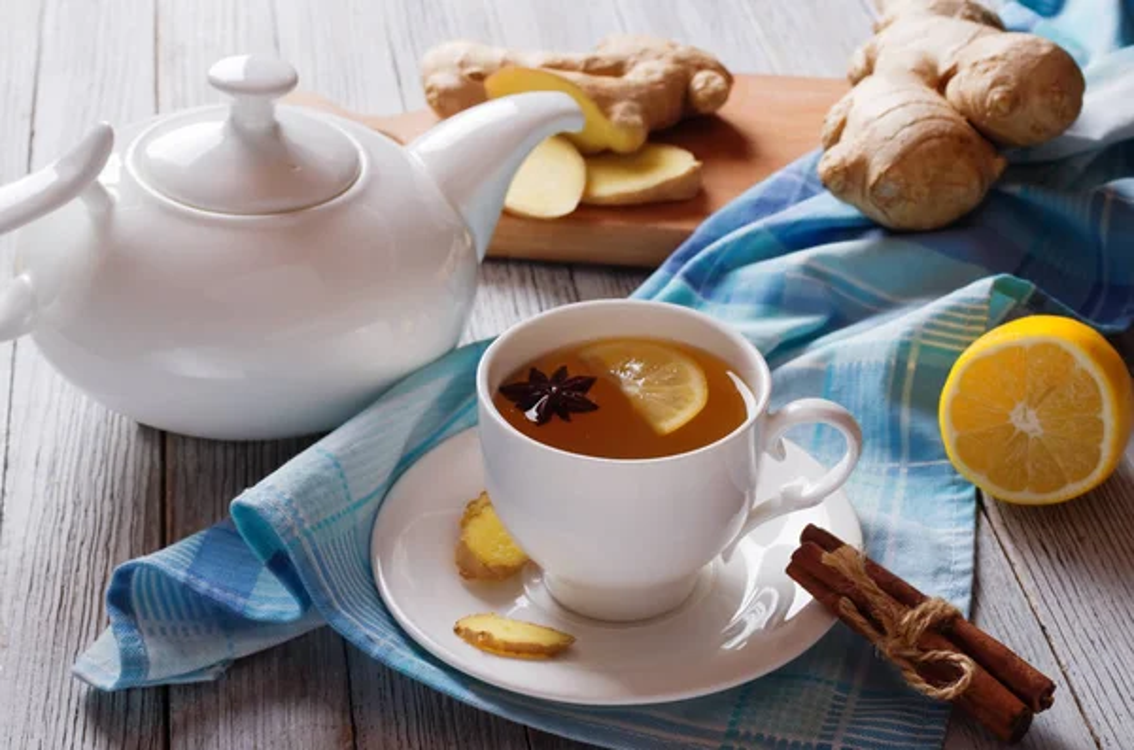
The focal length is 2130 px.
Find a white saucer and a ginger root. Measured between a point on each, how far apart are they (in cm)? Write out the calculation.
White saucer: pixel (601, 656), depth ≈ 61.9 cm
Ginger root: pixel (600, 76), depth ≈ 95.4 cm
Gap in the image plane ≈ 21.6 cm
Depth gap = 95.4 − 61.9 = 33.5 cm
Distance = √(gap in the image plane² + depth gap²) = √(21.6² + 33.5²) = 39.9 cm
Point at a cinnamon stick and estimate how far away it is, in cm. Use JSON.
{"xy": [959, 631], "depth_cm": 63.5}
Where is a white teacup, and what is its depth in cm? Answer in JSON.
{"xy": [639, 501], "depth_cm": 59.8}
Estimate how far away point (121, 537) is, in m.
0.693
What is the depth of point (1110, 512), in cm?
72.5
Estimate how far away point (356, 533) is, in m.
0.669
